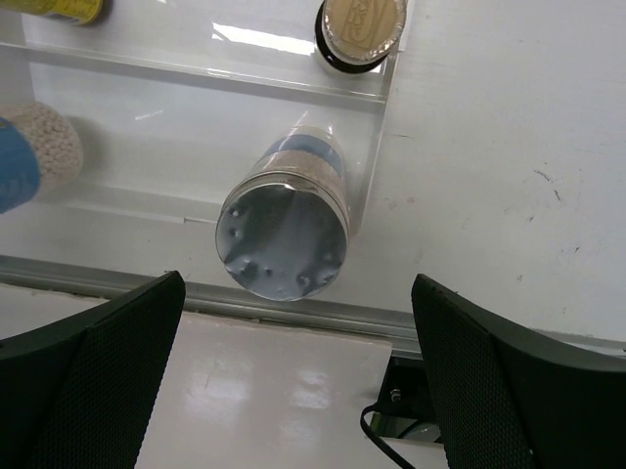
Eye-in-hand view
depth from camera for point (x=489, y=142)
28.9 cm
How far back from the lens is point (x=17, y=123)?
22.9 cm
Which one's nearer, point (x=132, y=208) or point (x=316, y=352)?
Point (x=132, y=208)
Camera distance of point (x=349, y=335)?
36.8 cm
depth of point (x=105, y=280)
36.1 cm
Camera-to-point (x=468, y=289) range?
34.1 cm
